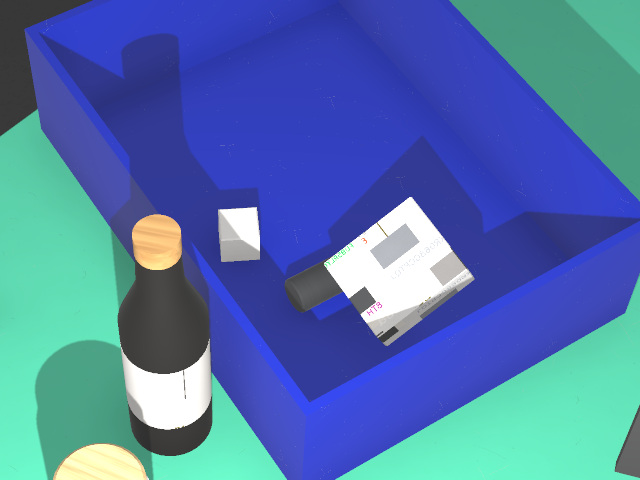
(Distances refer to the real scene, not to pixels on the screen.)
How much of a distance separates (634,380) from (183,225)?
1.218 feet

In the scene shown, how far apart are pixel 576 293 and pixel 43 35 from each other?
45.2cm

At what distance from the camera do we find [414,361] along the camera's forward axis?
3.387 ft

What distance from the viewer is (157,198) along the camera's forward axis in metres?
1.095

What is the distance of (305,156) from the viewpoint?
127.3 centimetres

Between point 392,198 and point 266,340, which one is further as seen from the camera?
point 392,198

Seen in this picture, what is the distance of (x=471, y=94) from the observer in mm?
1241

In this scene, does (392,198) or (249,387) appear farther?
(392,198)

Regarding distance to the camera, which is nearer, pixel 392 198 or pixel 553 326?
pixel 553 326

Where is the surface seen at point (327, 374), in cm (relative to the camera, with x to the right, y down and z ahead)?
(0.6, 10.1, 115.1)

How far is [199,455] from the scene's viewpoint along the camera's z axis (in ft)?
3.644

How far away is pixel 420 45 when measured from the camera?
128.0 cm

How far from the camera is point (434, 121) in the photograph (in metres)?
1.300

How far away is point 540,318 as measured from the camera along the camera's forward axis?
110.5cm

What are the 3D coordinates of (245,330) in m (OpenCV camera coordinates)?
(-0.050, 0.061, 1.033)

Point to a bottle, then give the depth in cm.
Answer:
(165, 345), 99.3 cm

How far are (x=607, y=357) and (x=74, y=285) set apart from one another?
0.413 meters

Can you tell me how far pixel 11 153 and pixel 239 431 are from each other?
1.052ft
